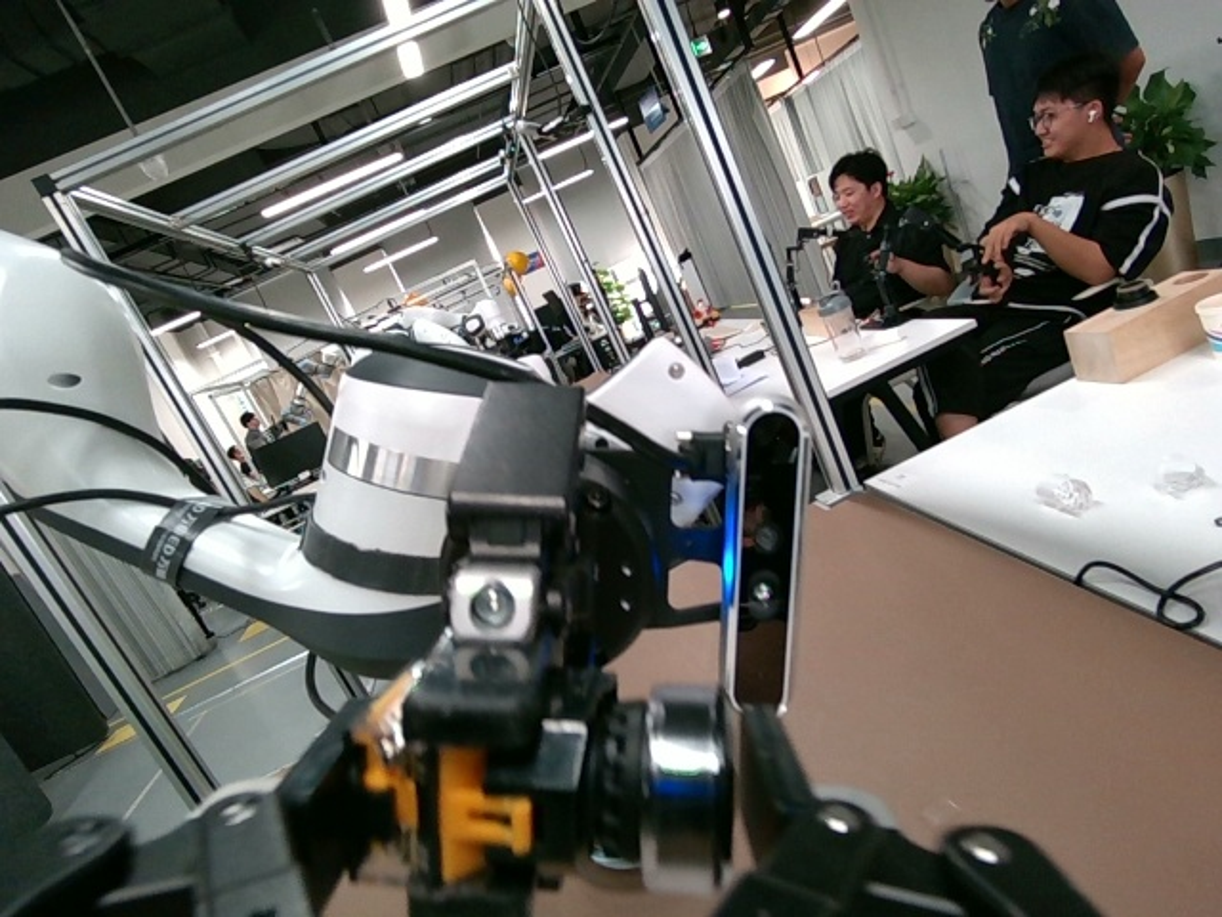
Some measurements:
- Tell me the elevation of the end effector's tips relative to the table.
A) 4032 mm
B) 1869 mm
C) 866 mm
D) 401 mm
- D
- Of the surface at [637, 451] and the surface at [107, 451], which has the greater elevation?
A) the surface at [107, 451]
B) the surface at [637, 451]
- A
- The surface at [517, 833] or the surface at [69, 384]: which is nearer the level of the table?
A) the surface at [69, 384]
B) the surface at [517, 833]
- B
